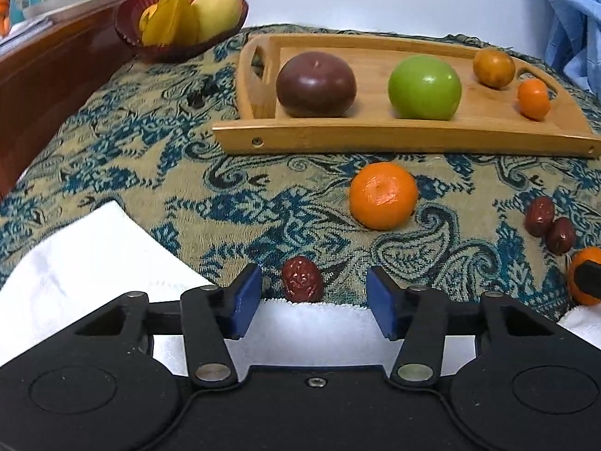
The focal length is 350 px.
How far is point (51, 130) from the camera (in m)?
0.35
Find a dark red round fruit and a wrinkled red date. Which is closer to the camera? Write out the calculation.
Dark red round fruit: at (316, 84), depth: about 25.2 cm
Wrinkled red date: at (300, 276), depth: about 16.5 cm
Depths: 16.5 < 25.2
Closer to the camera: wrinkled red date
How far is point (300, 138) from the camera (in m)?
0.24
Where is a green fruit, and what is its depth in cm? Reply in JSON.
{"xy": [424, 88], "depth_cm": 24.3}
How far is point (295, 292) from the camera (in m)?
0.16
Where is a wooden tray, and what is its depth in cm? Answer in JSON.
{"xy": [277, 134], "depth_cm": 23.9}
